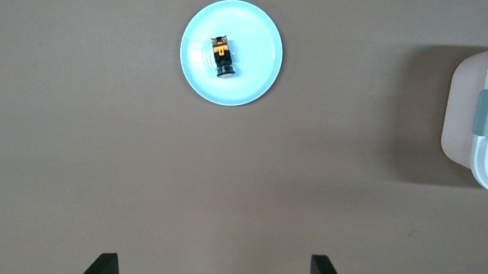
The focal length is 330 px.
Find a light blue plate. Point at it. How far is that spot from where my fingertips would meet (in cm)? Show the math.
Where the fingertips would meet: pixel (214, 272), depth ≈ 16.4 cm
Light blue plate: pixel (255, 44), depth ≈ 59.4 cm
Forward = object depth - fingertip depth = 59.4 - 16.4 = 43.0 cm
Right of the fingertips ≈ 4.8 cm
Down from the fingertips ≈ -25.4 cm
Distance = √(forward² + right² + down²) = √(43.0² + 4.8² + (-25.4)²) = 50.2 cm
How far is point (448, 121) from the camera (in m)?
0.58
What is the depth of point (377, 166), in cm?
62.7
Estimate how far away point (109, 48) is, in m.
0.62
